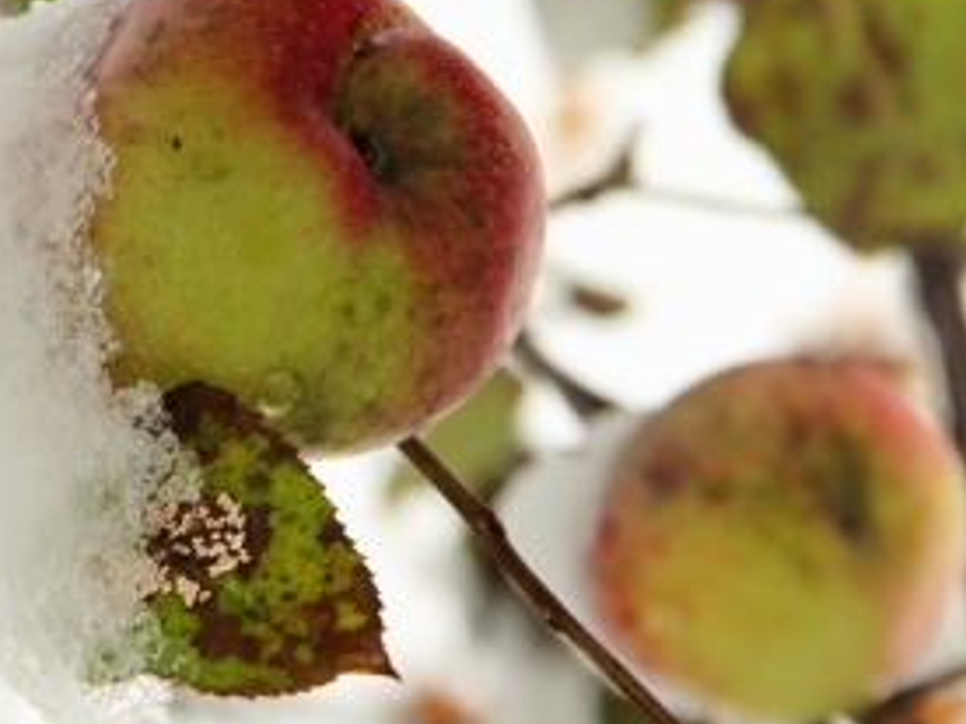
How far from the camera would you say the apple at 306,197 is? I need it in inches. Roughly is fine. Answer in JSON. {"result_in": 14}
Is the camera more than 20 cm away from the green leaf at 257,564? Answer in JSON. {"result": true}
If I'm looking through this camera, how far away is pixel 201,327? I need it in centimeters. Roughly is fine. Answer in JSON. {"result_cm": 35}
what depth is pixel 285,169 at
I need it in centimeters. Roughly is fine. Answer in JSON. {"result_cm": 36}
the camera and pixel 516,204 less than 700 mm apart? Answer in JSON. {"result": true}
